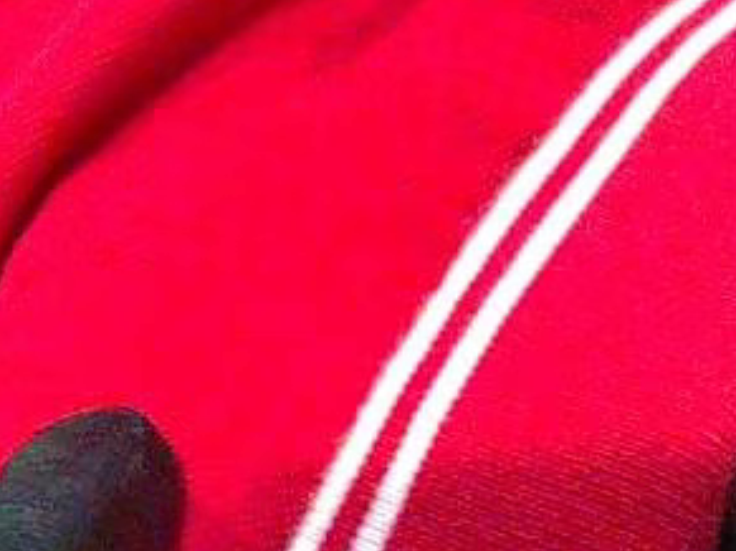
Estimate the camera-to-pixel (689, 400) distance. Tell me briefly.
From the lens, pixel (689, 400) is about 8.9 centimetres away.
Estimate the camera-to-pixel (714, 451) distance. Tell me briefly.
From the lens, pixel (714, 451) is about 8.6 centimetres away.
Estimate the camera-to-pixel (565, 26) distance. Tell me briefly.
From the lens, pixel (565, 26) is about 12.3 centimetres away.
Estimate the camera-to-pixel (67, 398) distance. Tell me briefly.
From the lens, pixel (67, 398) is about 11.0 centimetres away.
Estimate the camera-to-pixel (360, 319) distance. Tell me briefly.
From the lens, pixel (360, 319) is about 10.7 centimetres away.
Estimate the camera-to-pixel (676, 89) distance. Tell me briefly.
From the lens, pixel (676, 89) is about 11.1 centimetres away.
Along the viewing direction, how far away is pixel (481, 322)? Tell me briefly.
In this image, the depth of pixel (481, 322) is roughly 10.1 centimetres.
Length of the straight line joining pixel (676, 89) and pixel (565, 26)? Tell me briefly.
A string stretched from pixel (676, 89) to pixel (565, 26) would measure 1.8 centimetres.
